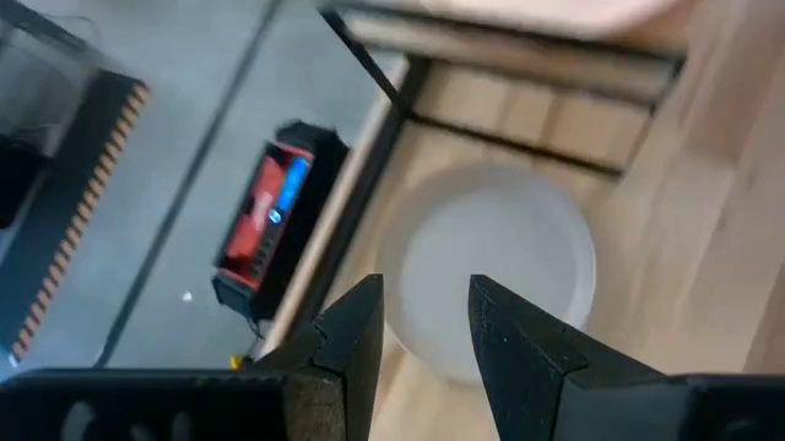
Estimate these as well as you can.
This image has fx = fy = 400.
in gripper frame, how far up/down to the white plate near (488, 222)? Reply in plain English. Go 2.6 inches down.
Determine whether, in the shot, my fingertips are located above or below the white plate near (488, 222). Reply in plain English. The fingertips appear below the white plate near (488, 222) in the shot.
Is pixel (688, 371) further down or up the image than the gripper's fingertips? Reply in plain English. Pixel (688, 371) is further down in the image.
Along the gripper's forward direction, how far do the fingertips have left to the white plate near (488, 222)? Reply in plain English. About 9.5 inches.
